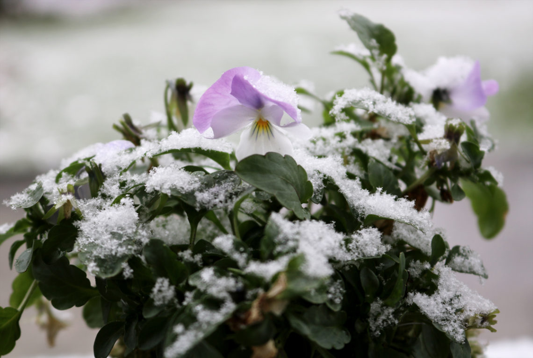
What is the length of the white flower petal at pixel (262, 142) at its widest or tallest, whichever is longer? (Unit: millimetres)

Around 18 mm, longest side.

The flower stem at pixel (168, 112) — how wide is it in reality? (Unit: millimetres)

Just about 2 mm.

Depth reading at the flower stem at pixel (168, 112)? (Unit: millimetres)

Around 324 mm.

How long would the purple petal at pixel (258, 98) be if I held it up to a ruler? (Unit: millimetres)

It's about 26 mm long.

